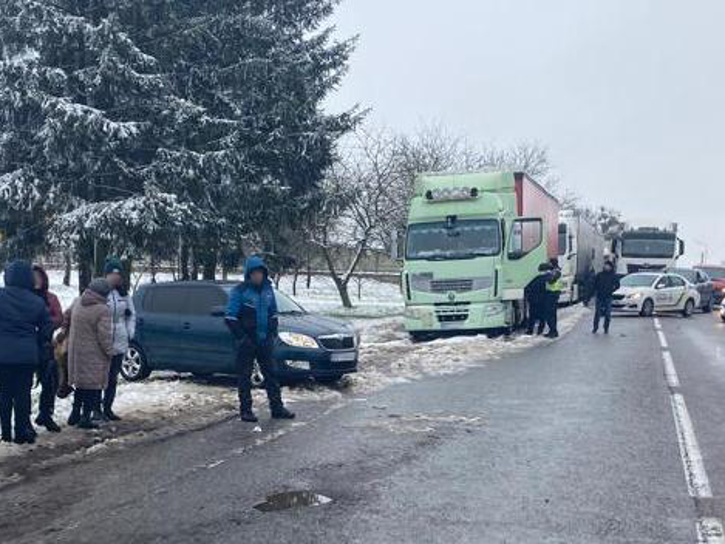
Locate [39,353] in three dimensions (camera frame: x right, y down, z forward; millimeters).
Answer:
(-3070, 772, 7507)

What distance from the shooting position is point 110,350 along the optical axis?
8.18 m

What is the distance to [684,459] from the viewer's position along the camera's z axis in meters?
6.78

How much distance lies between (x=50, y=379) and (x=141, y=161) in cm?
1475

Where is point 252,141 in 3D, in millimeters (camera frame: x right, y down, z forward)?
(-3462, -4131, 24668)

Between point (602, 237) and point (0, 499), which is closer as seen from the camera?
point (0, 499)

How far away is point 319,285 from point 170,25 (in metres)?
35.8

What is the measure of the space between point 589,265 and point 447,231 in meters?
18.6

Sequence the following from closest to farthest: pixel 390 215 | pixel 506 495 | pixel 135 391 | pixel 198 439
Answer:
1. pixel 506 495
2. pixel 198 439
3. pixel 135 391
4. pixel 390 215

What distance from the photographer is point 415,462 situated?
670 centimetres

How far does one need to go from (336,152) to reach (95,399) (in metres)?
18.9

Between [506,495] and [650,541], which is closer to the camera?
[650,541]

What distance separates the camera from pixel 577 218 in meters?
30.6

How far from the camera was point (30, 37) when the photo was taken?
66.6 ft

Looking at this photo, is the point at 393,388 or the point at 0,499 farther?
the point at 393,388

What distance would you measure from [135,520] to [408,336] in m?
14.8

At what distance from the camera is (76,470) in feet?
22.1

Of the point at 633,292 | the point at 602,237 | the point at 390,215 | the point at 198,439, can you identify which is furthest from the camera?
the point at 602,237

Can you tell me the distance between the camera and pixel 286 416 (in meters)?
8.89

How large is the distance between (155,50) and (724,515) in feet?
69.2

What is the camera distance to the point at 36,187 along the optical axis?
65.9 feet

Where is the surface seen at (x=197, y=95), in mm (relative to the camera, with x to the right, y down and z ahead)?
(-5078, -5444, 24063)

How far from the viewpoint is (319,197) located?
86.3 ft
